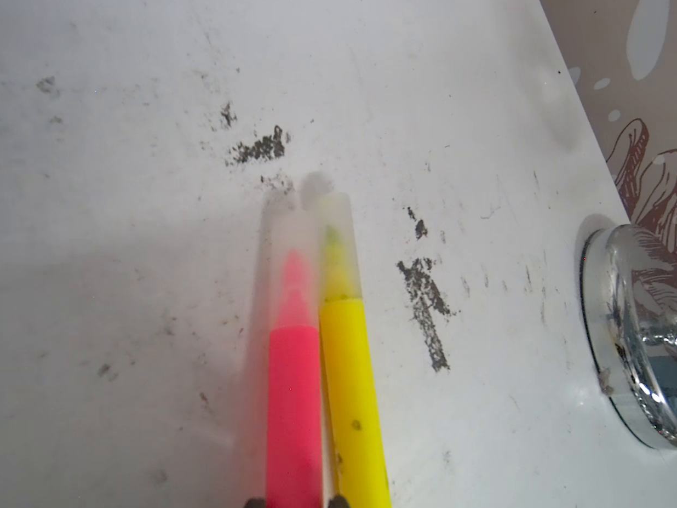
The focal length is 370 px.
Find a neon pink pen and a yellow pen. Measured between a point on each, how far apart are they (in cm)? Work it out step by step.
Neon pink pen: at (292, 407), depth ≈ 10.1 cm
Yellow pen: at (353, 380), depth ≈ 11.6 cm
Offset across the image ≈ 1.9 cm
Depth offset = 11.6 - 10.1 = 1.5 cm
Total distance = sqrt(offset across the image^2 + depth offset^2) = sqrt(1.9^2 + 1.5^2) = 2.4 cm
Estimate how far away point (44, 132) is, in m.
0.097
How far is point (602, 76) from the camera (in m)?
0.352
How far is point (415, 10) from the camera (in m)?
0.207
